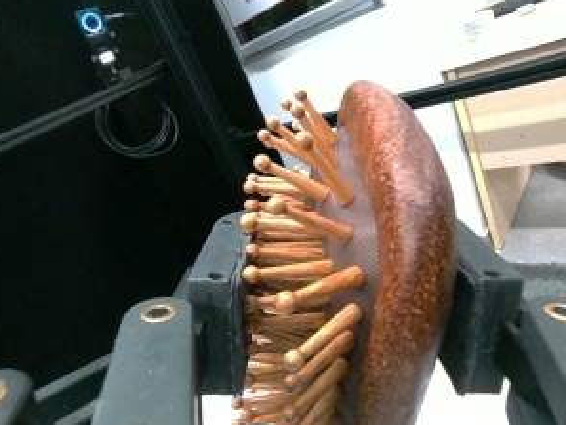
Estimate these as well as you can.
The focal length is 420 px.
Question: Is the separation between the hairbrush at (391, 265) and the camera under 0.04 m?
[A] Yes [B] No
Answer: B

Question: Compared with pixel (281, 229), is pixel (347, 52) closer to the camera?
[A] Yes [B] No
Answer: B

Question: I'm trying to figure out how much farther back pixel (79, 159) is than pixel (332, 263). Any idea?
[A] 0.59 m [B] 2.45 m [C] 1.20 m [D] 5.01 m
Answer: C

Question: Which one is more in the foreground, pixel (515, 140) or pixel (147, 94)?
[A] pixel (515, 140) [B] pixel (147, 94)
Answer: A

